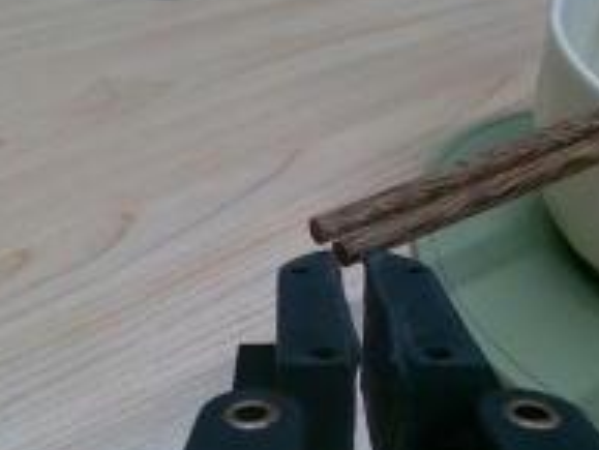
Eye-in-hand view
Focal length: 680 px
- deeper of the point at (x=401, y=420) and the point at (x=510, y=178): The point at (x=510, y=178).
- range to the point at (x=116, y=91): 10.4 inches.
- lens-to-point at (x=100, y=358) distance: 6.9 inches.
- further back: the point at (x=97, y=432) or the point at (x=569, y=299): The point at (x=569, y=299).
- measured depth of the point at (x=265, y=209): 8.7 inches.
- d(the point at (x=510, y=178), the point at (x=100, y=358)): 4.5 inches.
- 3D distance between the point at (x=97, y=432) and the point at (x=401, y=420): 4.1 inches.
